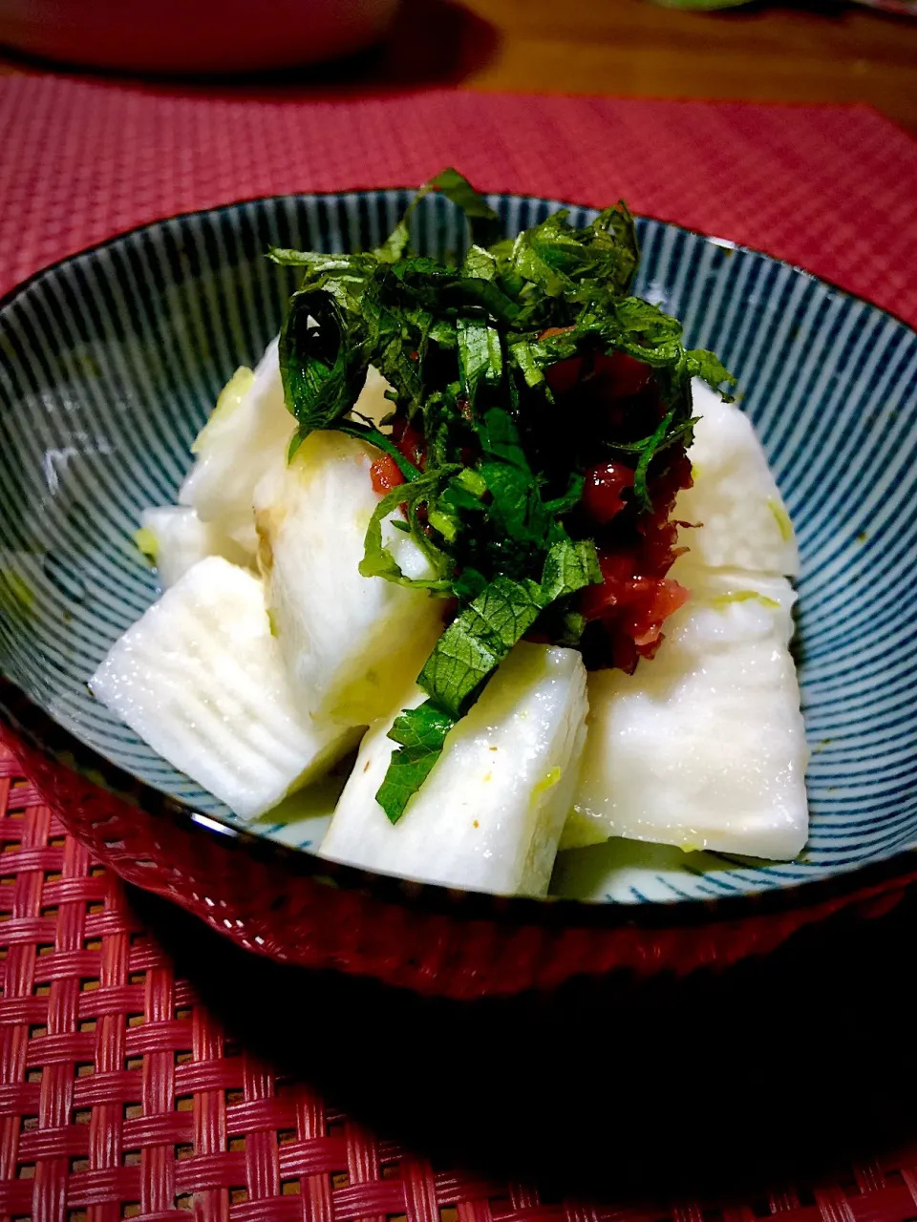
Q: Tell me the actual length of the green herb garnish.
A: 6.8 centimetres
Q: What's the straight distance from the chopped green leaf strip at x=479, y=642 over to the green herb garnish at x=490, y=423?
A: 2.3 centimetres
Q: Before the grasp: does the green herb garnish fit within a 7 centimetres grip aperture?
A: yes
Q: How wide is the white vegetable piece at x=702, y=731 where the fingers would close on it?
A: 2.6 centimetres
